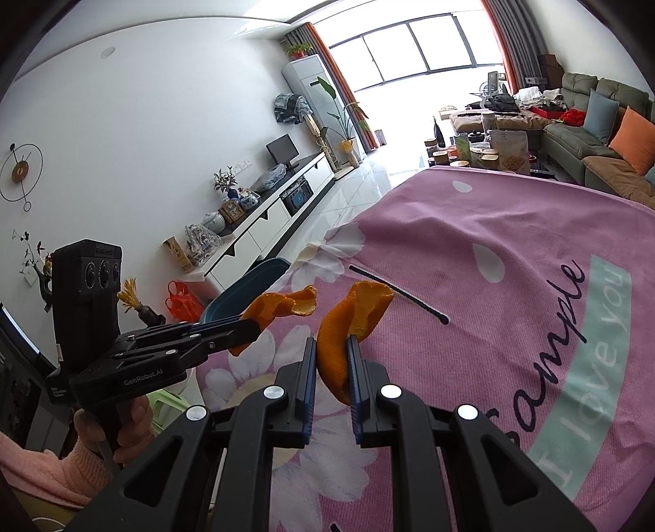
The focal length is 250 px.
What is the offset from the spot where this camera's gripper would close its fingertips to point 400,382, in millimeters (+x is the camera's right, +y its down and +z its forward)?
(42, 24, 14)

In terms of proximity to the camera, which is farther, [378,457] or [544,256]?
[544,256]

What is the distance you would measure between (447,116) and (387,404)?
451.7cm

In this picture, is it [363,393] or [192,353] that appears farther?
[192,353]

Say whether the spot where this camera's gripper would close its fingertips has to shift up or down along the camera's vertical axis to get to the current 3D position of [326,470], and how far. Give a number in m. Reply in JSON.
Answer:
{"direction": "down", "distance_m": 0.076}

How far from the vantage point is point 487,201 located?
23.9 centimetres

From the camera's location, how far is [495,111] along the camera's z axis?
5.460ft

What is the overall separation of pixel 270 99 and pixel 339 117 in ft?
2.961

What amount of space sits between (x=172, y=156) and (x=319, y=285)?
199.3 cm

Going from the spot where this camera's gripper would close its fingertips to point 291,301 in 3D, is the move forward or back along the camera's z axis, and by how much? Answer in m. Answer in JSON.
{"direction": "forward", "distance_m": 0.046}

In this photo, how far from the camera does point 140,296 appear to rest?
1.333 metres

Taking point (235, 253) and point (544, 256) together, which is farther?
point (235, 253)

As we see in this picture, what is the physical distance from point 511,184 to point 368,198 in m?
1.998

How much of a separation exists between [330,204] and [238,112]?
1.388 m

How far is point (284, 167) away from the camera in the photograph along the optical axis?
2.342 metres

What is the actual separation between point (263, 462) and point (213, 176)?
222.9cm

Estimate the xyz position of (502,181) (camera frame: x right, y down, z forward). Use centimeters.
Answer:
(22.6, -13.3, 25.2)

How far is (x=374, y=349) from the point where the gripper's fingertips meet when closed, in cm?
5.0

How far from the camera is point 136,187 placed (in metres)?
1.283

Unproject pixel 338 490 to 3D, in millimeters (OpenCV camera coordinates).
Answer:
(5, 120, 109)

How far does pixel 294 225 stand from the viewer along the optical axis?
2.182 meters

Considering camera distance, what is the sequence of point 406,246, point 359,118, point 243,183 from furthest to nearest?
point 359,118 > point 243,183 > point 406,246

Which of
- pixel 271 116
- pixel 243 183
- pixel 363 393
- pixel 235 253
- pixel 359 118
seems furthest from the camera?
pixel 359 118

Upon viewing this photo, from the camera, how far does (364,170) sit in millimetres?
2795

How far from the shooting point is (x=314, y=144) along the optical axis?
2.947 m

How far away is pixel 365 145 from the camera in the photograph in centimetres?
320.2

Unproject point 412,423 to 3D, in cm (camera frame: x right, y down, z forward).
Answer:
(2.4, 4.1, 6.2)
